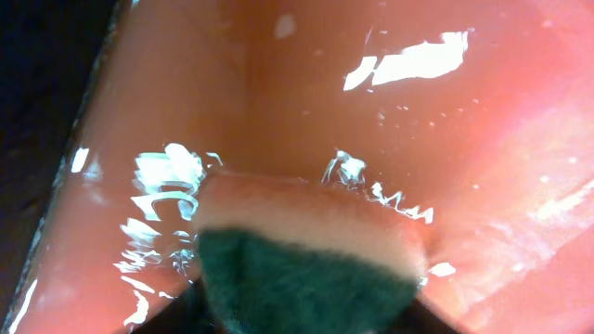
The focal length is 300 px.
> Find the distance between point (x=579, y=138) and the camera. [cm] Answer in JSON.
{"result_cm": 7.4}
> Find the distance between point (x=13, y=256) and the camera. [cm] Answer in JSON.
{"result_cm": 7.8}
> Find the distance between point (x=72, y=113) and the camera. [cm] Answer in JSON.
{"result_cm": 6.4}
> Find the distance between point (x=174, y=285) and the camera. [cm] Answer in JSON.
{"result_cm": 9.0}
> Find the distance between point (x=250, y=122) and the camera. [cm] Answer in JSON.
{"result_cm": 7.0}
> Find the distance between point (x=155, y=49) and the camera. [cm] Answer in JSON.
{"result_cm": 6.1}
